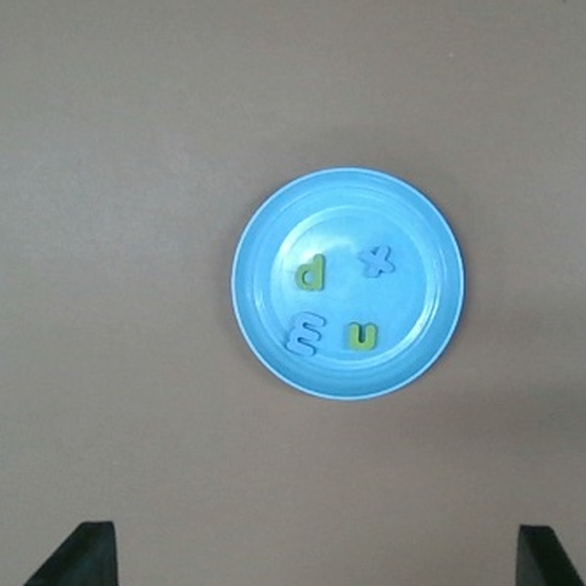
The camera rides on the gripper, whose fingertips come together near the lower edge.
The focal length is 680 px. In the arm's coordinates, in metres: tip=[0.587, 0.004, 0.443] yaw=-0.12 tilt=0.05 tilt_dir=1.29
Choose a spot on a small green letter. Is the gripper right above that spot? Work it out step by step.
Small green letter: pixel (312, 273)
Spot straight below the gripper: (344, 357)
Offset right in the picture ~ -0.027 m
Offset up in the picture ~ 0.075 m
Picture right, in the arm's axes = (cos(yaw), sin(yaw)) = (cos(-0.12), sin(-0.12)) = (0.993, -0.120)
Picture up, in the arm's axes = (-sin(yaw), cos(yaw)) = (0.120, 0.993)
Move = offset right * picture right + offset up * picture up = -0.027 * (0.993, -0.120) + 0.075 * (0.120, 0.993) = (-0.018, 0.078) m
Goal = tip + move = (0.587, 0.004) + (-0.018, 0.078) = (0.569, 0.082) m
Length of the move = sqrt((-0.018)**2 + 0.078**2) = 0.080 m
Lined up (within 0.02 m)? 0.080 >= 0.02, so no
